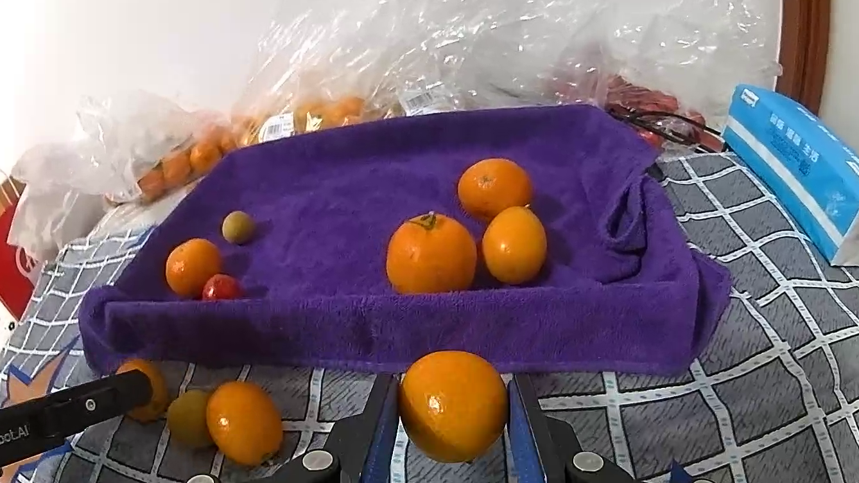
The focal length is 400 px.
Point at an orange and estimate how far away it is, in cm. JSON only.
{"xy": [454, 406], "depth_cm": 10.0}
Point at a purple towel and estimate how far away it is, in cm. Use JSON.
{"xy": [622, 296], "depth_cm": 13.8}
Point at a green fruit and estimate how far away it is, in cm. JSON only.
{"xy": [187, 415], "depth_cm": 13.8}
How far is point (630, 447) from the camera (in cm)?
12.8
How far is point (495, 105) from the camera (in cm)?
31.3
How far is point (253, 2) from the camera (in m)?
0.35
